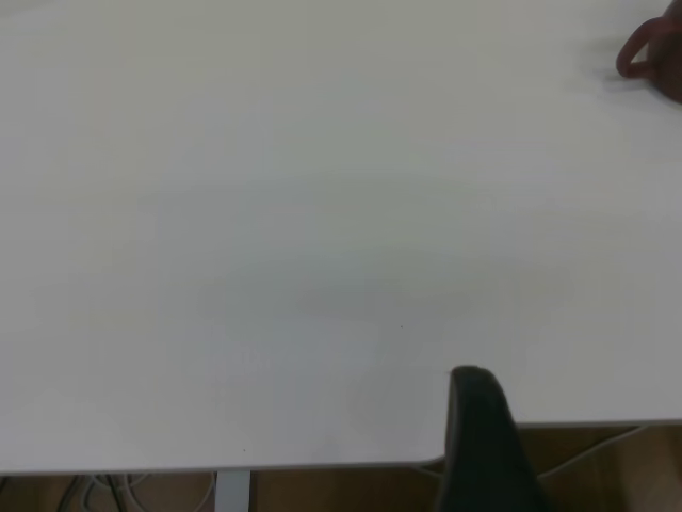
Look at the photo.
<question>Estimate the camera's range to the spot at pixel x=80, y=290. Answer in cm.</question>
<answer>Estimated at 52.1 cm.</answer>
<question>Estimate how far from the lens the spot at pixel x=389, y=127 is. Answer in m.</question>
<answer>Estimated at 0.582 m.</answer>
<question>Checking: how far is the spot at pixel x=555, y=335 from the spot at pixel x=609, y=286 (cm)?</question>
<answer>It comes to 6.1 cm.</answer>
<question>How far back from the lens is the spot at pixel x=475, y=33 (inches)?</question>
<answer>Somewhere near 24.6 in.</answer>
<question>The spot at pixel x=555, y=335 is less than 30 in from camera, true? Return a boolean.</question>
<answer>True</answer>
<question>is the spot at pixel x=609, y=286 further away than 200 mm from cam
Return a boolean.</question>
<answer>True</answer>
